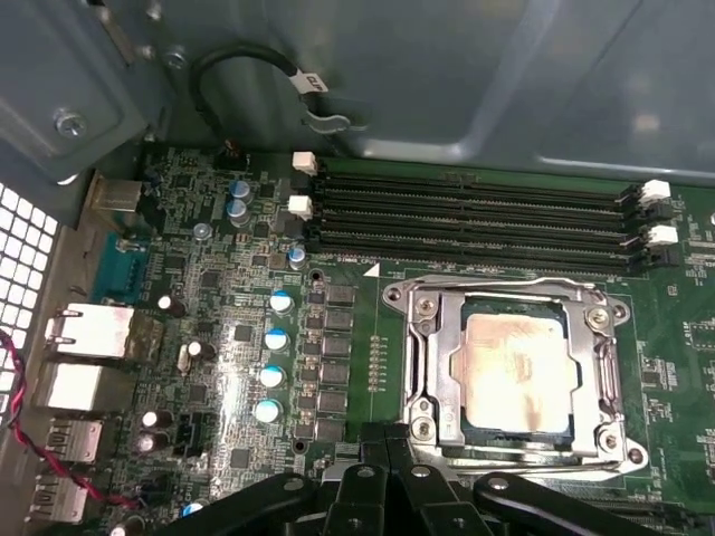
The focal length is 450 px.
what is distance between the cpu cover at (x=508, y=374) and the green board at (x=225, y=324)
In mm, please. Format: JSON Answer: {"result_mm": 111}
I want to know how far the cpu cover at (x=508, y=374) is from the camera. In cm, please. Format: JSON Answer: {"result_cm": 16.6}
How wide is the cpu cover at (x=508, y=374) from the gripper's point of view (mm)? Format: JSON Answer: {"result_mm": 49}
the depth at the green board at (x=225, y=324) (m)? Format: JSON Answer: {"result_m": 0.175}
